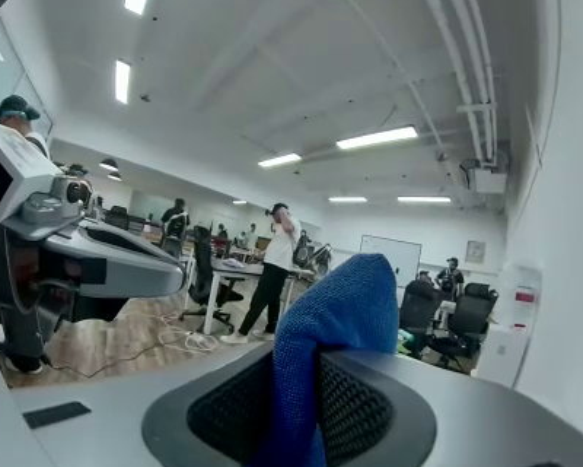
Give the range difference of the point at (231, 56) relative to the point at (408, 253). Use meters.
-1.2 m.
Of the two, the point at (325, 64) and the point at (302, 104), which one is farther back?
The point at (302, 104).
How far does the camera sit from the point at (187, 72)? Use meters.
3.1 m.
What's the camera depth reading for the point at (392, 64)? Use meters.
2.2 m.
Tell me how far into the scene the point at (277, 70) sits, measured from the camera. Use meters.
2.9 m.
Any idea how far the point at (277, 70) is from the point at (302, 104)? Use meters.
0.8 m.
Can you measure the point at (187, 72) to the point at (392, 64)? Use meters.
3.3 m.
